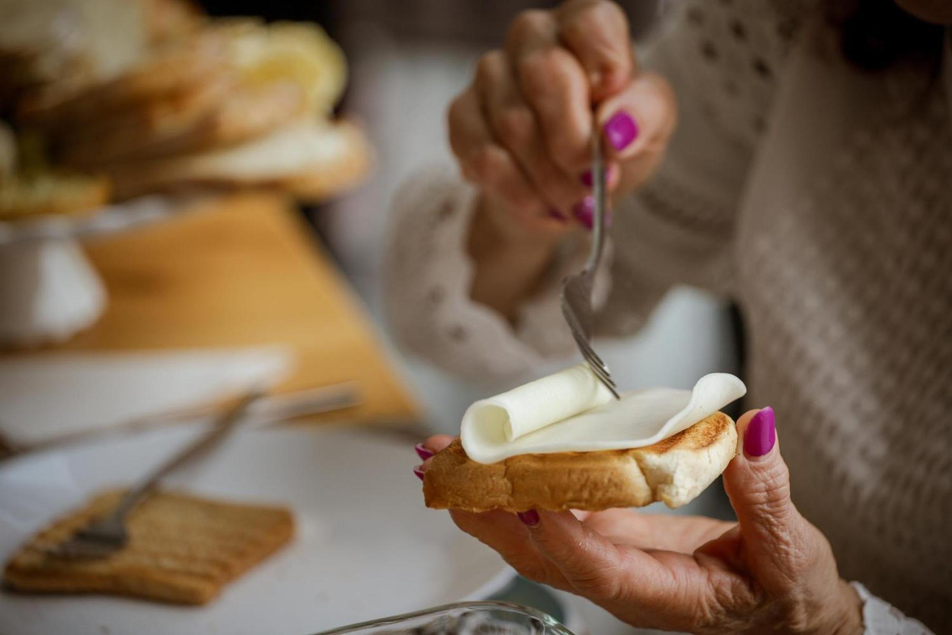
Measured from the camera, the rolled cheese slice at pixel (585,416) is 450 millimeters away.
The real-world length of the rolled cheese slice at pixel (585,416) comes to approximately 94 millimeters.
